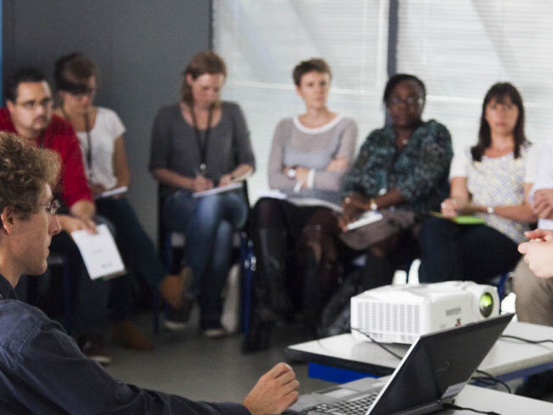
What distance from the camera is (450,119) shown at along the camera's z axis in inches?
263

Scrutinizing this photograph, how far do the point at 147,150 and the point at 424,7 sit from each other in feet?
6.13

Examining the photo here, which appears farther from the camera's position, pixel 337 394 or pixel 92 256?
pixel 92 256

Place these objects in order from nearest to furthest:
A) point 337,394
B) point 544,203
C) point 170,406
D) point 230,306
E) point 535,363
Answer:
point 170,406, point 337,394, point 535,363, point 544,203, point 230,306

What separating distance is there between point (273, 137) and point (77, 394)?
4.64 metres

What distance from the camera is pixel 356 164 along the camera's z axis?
6176 millimetres

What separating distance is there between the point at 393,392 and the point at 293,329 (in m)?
4.31

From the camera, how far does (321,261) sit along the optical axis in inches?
233

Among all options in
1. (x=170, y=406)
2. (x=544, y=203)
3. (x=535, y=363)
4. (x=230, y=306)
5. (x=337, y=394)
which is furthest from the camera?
(x=230, y=306)

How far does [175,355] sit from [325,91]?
166 cm

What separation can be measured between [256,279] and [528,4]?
208 centimetres

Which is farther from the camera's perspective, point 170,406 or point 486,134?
point 486,134

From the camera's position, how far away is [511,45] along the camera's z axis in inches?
254

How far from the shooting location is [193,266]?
6229 mm

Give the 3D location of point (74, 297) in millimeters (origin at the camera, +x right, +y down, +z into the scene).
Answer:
(-994, 444, 5739)

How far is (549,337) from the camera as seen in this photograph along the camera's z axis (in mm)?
3350

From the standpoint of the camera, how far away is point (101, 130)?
248 inches

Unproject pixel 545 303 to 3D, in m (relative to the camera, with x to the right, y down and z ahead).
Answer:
(1.19, 0.43, 5.25)

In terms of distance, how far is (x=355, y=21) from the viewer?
7032mm

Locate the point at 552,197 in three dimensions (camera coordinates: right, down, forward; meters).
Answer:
(1.22, -0.04, 5.30)

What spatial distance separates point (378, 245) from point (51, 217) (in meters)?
3.71

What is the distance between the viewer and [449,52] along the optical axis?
6682mm

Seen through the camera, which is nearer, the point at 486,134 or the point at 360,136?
the point at 486,134
